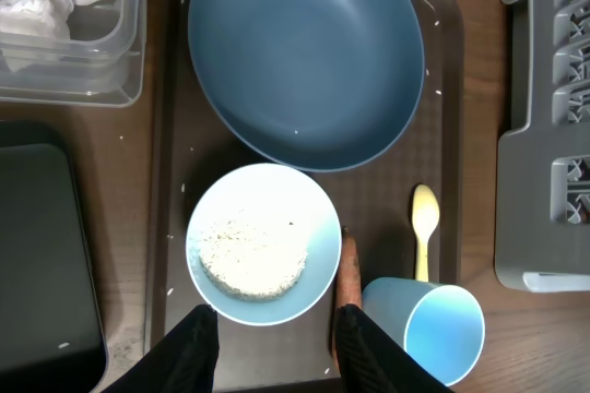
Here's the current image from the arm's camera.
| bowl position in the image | 262,246 |
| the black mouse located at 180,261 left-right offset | not in the image |
